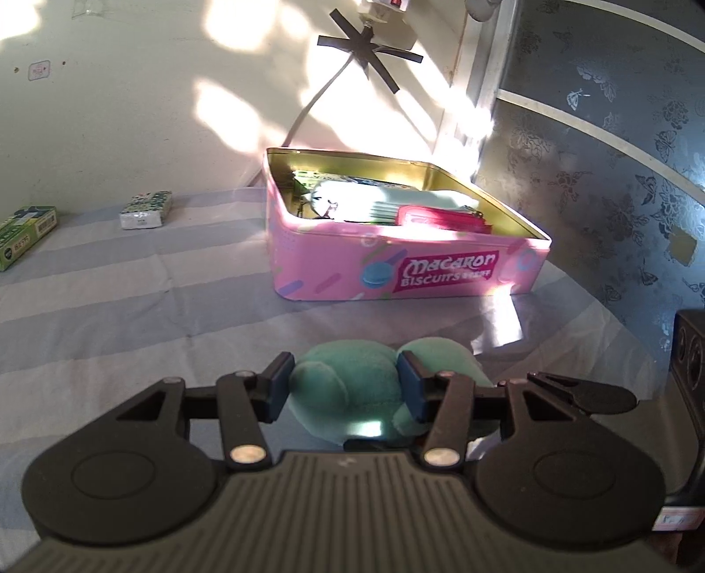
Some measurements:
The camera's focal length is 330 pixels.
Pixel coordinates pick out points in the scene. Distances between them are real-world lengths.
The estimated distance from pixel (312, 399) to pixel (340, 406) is 1.2 cm.
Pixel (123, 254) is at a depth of 28.1 cm.
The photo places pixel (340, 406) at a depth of 12.4 cm.
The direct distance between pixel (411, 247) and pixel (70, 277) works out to 31.8 cm.
